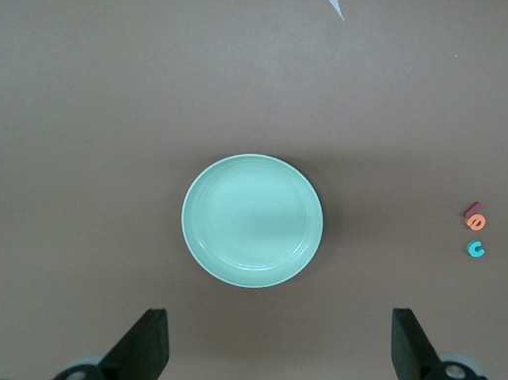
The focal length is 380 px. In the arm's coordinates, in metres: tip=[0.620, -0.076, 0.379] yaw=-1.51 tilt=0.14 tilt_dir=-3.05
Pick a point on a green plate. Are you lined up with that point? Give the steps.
Green plate: at (253, 222)
Spot straight below the gripper: (296, 155)
Gap right in the image ≈ -0.064 m
Gap up in the image ≈ -0.096 m
Image right, in the arm's axes = (cos(yaw), sin(yaw)) = (cos(-1.51), sin(-1.51)) = (0.061, -0.998)
Image up, in the arm's axes = (-sin(yaw), cos(yaw)) = (0.998, 0.061)
Move = gap right × image right + gap up × image up = -0.064 × (0.061, -0.998) + (-0.096) × (0.998, 0.061) = (-0.100, 0.058) m
Goal = tip + move = (0.620, -0.076) + (-0.100, 0.058) = (0.520, -0.018) m
Length of the move = √((-0.100)² + 0.058²) = 0.116 m
Lined up (within 0.02 m)? 0.116 ≥ 0.02, so no
